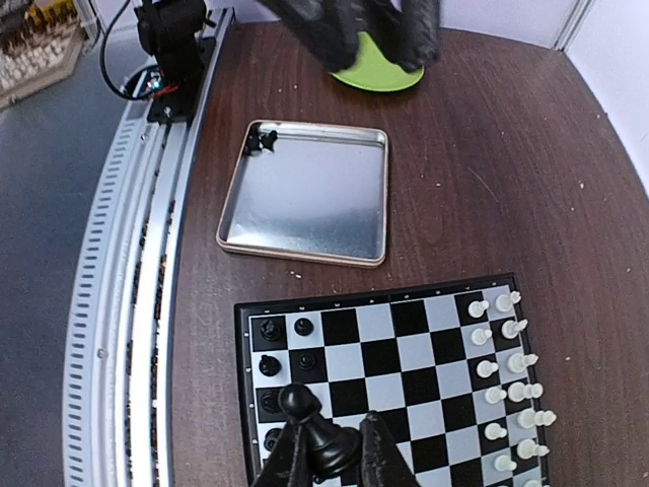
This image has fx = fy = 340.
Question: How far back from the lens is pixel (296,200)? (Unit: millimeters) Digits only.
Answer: 367

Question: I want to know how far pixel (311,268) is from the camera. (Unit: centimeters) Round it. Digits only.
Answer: 34

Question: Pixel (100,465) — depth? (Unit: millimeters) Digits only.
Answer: 238

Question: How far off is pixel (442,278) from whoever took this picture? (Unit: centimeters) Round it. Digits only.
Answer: 34

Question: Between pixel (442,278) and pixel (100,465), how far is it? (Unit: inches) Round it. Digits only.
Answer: 16

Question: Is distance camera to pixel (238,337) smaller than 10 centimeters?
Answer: no

